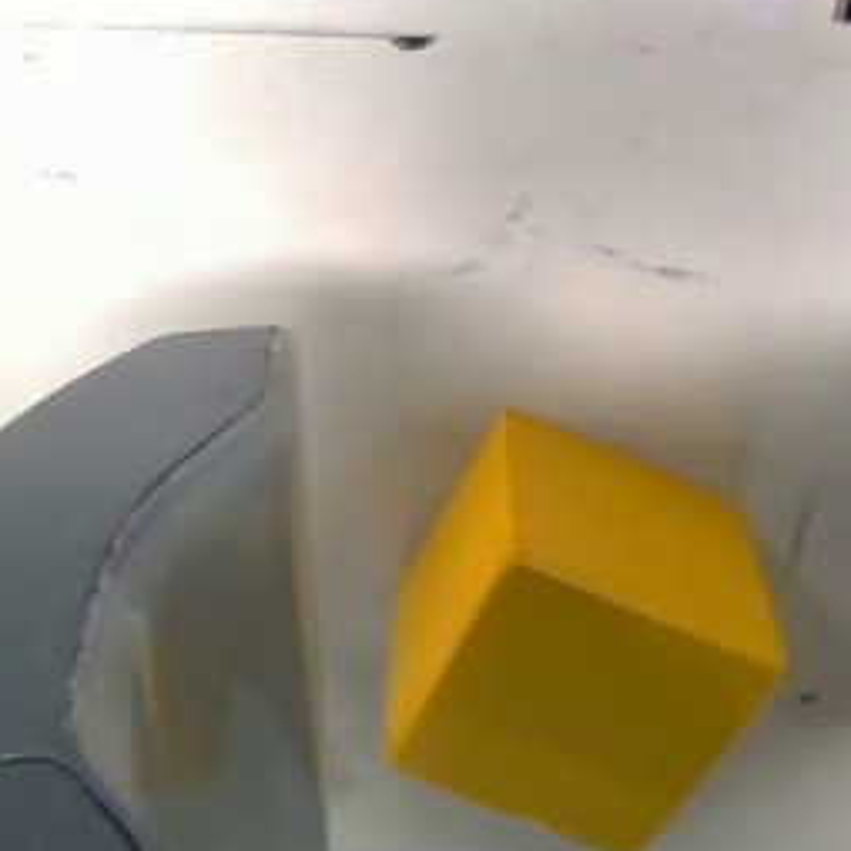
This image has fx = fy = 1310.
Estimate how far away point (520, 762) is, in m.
0.18
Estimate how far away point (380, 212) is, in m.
0.18
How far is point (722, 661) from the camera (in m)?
0.16
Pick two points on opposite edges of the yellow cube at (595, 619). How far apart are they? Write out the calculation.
True span ≈ 5.4 cm
Opposite edges: (511, 814), (659, 472)
Span in the image = √((659 − 511)² + (814 − 472)²) = 373 px
